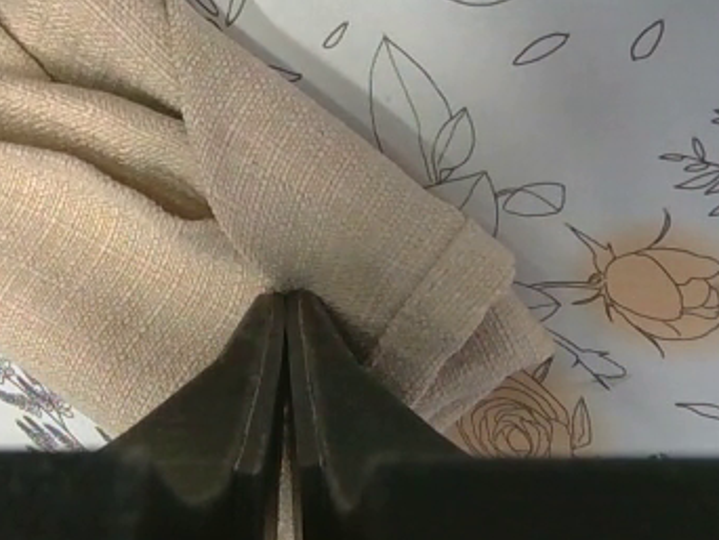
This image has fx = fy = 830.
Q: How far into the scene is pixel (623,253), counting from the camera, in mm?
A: 134 mm
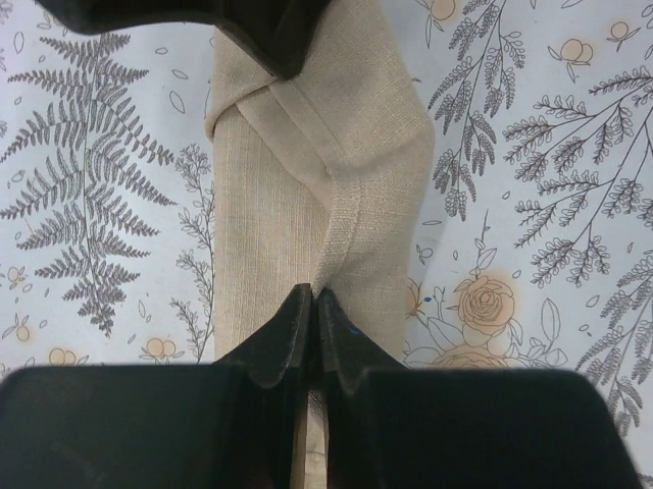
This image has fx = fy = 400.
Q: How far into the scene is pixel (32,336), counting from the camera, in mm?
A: 223 mm
